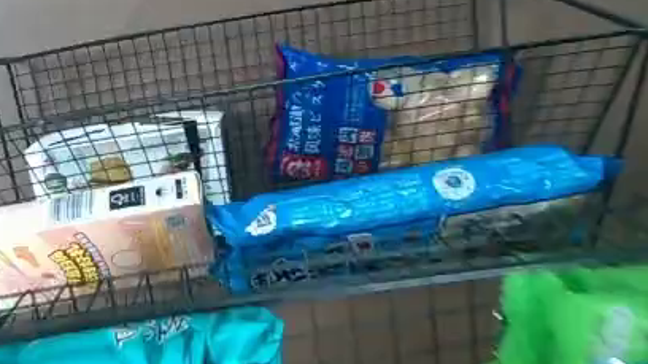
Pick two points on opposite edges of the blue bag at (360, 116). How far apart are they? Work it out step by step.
Real span ≈ 18.2 cm
Edge pixels: (276, 113), (506, 122)
Apparent span = √((506 − 276)² + (122 − 113)²) = 230 px
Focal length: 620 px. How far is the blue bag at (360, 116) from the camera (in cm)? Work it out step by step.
Depth = focal length × real span ÷ apparent span = 620 × 18.2 ÷ 230 = 49.1 cm
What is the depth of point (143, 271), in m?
0.379
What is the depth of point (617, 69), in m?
0.517
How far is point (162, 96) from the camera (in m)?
0.533
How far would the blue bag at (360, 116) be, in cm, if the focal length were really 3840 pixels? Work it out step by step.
Depth = focal length × real span ÷ apparent span = 3840 × 18.2 ÷ 230 = 303.9 cm
